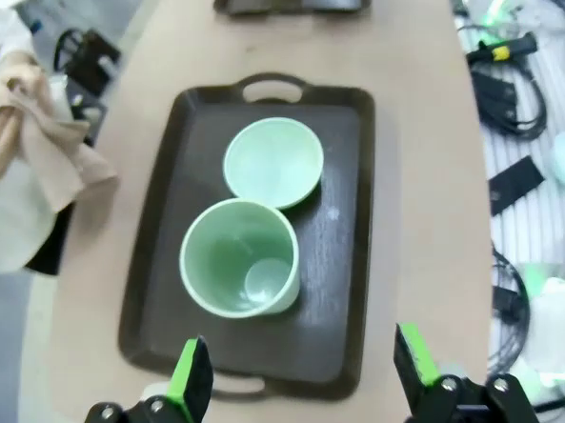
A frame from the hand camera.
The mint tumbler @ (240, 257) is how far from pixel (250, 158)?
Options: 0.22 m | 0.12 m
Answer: 0.12 m
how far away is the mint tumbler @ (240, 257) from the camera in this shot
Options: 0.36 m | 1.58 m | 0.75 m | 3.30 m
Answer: 0.36 m
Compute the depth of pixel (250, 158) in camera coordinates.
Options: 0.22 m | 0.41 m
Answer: 0.41 m
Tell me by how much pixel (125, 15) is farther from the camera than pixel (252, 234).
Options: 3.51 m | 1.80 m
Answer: 1.80 m
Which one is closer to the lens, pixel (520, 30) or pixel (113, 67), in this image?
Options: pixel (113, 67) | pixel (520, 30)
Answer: pixel (520, 30)
